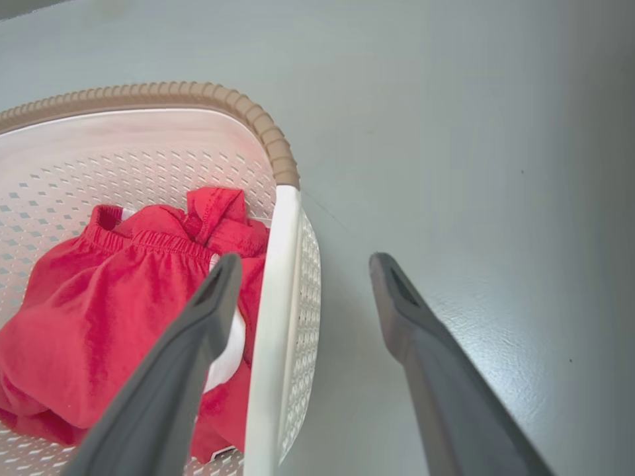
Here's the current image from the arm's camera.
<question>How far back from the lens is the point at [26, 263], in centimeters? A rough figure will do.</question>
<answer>27 centimeters</answer>
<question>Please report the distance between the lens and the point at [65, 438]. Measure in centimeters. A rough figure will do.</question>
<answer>21 centimeters</answer>
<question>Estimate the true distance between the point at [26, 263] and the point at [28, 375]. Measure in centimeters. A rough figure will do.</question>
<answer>13 centimeters</answer>
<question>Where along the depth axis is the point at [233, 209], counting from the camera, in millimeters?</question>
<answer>243 millimeters</answer>
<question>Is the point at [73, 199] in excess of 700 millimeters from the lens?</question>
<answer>no</answer>
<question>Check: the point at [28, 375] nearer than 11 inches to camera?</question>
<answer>yes</answer>
